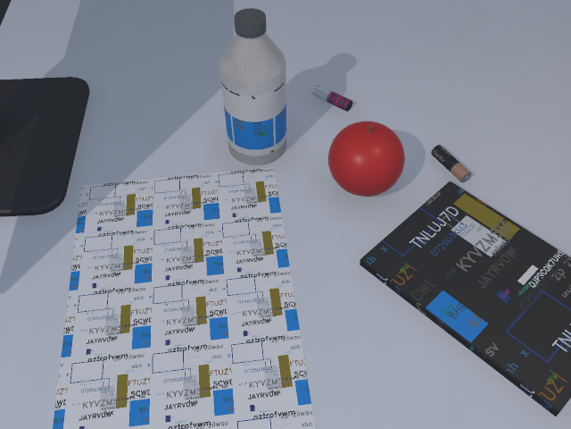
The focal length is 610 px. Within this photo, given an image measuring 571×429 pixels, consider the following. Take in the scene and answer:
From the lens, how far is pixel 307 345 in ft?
1.757

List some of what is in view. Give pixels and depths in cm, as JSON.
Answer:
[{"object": "battery", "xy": [451, 164], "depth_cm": 65.8}, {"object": "book", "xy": [485, 289], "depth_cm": 56.0}, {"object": "bottle", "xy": [254, 91], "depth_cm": 59.6}]

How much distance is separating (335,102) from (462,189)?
189 millimetres

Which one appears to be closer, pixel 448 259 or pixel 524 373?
pixel 524 373

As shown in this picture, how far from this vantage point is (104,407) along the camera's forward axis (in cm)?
50.1

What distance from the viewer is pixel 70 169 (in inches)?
26.30

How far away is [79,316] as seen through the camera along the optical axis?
1.822ft

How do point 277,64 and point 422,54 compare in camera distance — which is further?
point 422,54

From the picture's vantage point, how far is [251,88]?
1.948 feet

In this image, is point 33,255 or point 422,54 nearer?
point 33,255

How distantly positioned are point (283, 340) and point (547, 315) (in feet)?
0.776

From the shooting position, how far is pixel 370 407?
49.9 cm

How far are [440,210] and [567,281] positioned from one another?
5.34 inches

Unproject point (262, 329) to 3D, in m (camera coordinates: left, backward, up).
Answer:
(0.020, -0.546, -0.103)

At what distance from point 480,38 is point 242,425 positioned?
0.606m

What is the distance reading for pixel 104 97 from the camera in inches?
29.60

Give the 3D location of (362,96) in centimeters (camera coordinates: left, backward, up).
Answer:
(-9.5, -75.0, 14.6)

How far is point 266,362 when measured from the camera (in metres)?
0.525
